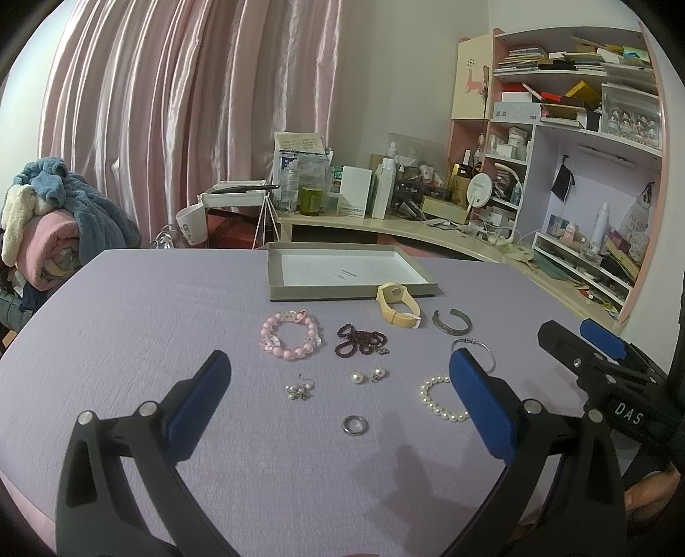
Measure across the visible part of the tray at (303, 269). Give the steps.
Actual size ≈ 30.9 cm
Opposite edges: (268, 272), (424, 269)
Apparent size = √((424 − 268)² + (272 − 269)²) = 156 px
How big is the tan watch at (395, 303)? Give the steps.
Actual size ≈ 8.3 cm
Opposite edges: (382, 285), (413, 328)
Apparent size = √((413 − 382)² + (328 − 285)²) = 53 px
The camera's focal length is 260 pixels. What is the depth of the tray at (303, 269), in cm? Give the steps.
Depth = focal length × actual size / apparent size = 260 × 30.9 / 156 = 51.5 cm
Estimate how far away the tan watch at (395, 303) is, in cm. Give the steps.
Depth = focal length × actual size / apparent size = 260 × 8.3 / 53 = 40.7 cm
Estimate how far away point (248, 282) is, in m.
0.432
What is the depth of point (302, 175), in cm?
87.6
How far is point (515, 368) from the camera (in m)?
0.307
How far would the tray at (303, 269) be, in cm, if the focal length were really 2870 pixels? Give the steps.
Depth = focal length × actual size / apparent size = 2870 × 30.9 / 156 = 568.5 cm
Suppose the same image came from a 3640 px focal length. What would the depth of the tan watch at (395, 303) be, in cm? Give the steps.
Depth = focal length × actual size / apparent size = 3640 × 8.3 / 53 = 570.0 cm
